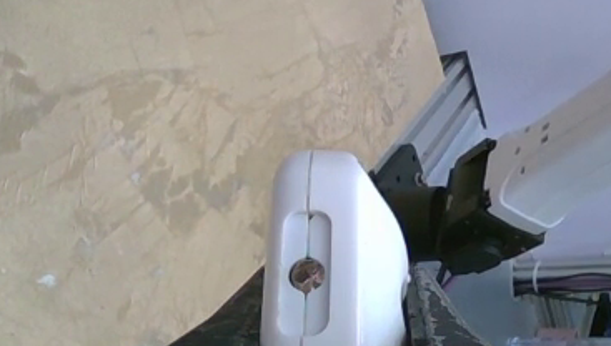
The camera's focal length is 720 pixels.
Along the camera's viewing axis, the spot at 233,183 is 48 centimeters out.
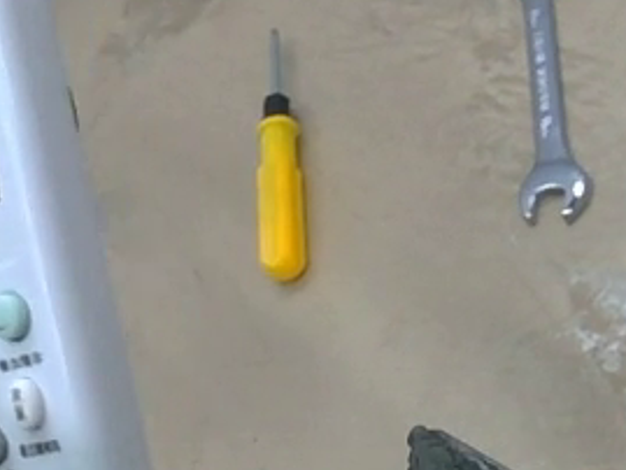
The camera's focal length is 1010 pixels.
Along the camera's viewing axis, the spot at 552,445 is 33 centimeters out.
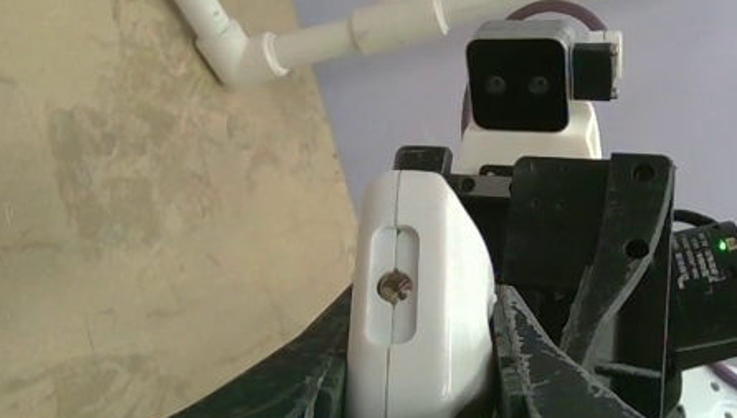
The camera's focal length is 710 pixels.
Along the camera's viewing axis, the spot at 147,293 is 42 centimeters out.
